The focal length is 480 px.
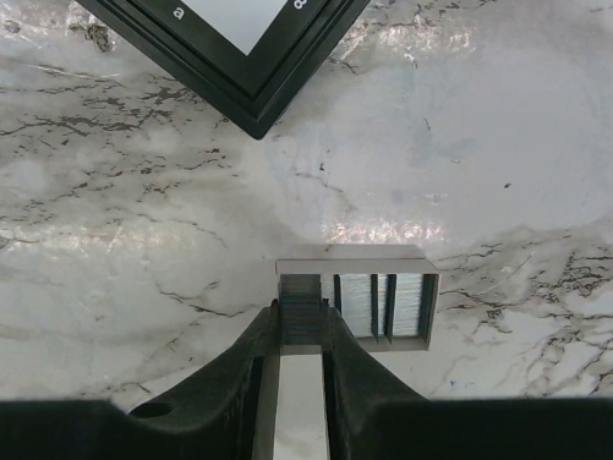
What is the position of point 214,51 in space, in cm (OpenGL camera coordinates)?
(-2.3, 4.4, -12.1)

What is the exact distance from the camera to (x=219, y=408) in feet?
0.246

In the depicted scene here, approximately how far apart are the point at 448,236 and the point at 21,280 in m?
0.142

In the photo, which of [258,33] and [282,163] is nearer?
[258,33]

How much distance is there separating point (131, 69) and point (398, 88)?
3.10 inches

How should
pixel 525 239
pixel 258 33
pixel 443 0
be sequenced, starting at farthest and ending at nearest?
pixel 525 239
pixel 443 0
pixel 258 33

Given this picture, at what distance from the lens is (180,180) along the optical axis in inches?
5.95

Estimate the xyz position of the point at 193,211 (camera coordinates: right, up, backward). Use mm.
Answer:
(-36, 6, -154)

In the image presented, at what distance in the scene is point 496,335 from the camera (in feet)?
0.594

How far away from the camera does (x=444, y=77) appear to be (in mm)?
150

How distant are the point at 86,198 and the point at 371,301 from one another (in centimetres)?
9.7

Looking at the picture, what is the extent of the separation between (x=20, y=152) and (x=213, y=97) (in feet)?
0.212

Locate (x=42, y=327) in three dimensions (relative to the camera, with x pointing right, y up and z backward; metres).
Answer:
(-0.089, -0.033, -0.161)

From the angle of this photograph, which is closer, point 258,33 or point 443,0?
point 258,33

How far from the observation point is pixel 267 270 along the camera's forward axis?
163 millimetres

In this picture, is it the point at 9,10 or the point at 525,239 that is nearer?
the point at 9,10

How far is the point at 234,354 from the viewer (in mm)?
105

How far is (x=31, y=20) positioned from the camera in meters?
0.134

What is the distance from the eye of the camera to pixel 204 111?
146 mm

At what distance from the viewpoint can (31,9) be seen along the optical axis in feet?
0.437

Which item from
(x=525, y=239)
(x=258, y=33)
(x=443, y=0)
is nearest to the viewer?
(x=258, y=33)
